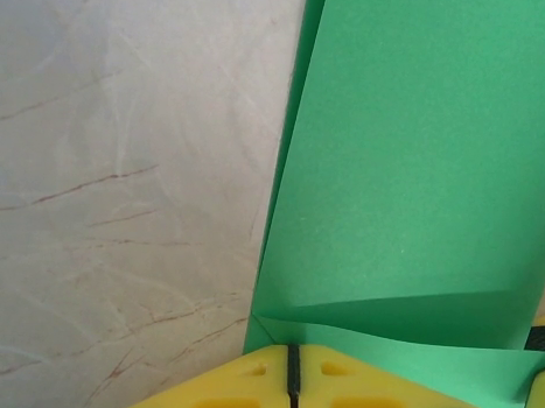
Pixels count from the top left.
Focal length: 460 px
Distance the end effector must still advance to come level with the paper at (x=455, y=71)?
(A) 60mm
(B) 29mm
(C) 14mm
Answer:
B
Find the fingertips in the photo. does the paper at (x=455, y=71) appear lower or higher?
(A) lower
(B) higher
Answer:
B
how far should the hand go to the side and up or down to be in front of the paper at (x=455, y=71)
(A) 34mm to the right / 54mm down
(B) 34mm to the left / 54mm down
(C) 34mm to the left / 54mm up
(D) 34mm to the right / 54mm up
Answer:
D
